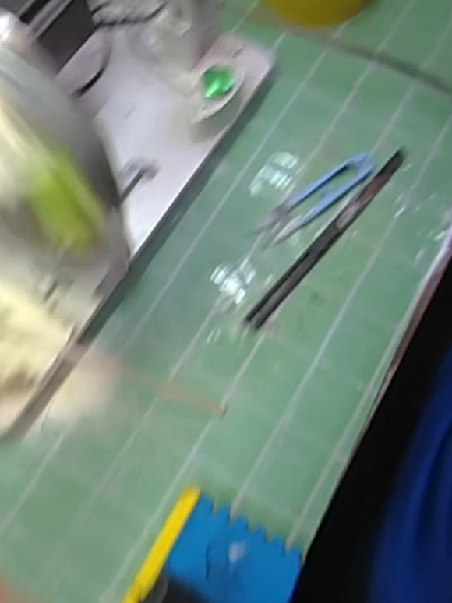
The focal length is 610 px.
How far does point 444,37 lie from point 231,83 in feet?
0.679

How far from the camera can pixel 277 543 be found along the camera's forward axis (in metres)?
0.351

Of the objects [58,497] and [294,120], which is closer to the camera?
[58,497]

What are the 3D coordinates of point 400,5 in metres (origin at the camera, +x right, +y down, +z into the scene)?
(0.148, -0.251, 0.526)

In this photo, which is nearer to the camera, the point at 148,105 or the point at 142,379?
the point at 142,379

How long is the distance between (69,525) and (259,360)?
0.522ft

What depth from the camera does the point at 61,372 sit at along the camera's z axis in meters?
0.393

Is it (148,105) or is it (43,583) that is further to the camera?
(148,105)

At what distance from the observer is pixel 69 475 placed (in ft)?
1.271

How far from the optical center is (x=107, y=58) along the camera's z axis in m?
0.482

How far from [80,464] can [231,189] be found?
0.225m

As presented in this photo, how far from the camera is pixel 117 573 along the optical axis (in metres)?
0.368

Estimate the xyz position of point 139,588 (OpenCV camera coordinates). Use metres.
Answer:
(-0.049, 0.163, 0.349)

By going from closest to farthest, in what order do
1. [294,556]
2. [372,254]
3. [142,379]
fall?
[294,556]
[142,379]
[372,254]

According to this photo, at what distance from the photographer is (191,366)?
409 mm

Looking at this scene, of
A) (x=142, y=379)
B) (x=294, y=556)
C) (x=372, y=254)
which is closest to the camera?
(x=294, y=556)

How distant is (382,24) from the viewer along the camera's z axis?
0.515 m

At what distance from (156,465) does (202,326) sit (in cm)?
9.7

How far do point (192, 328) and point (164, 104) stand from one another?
178mm

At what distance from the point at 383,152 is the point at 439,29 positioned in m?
0.141

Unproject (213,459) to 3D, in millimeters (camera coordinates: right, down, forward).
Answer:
(-8, 100, 390)

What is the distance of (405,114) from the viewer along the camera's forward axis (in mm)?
480

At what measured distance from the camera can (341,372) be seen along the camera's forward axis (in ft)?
1.350
